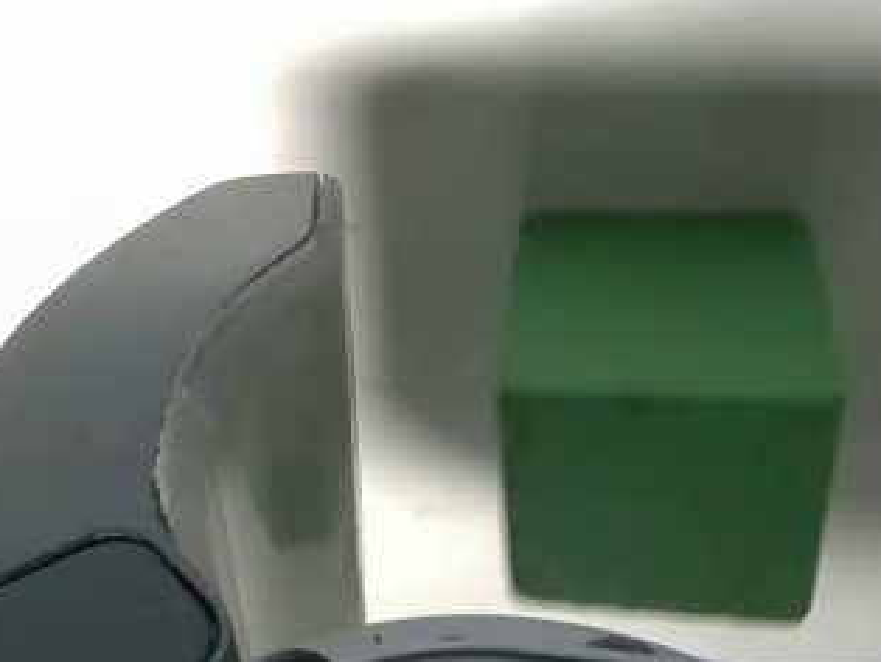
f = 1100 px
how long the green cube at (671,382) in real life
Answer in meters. 0.05
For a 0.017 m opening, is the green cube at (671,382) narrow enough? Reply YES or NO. NO
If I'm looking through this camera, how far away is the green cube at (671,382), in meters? 0.13
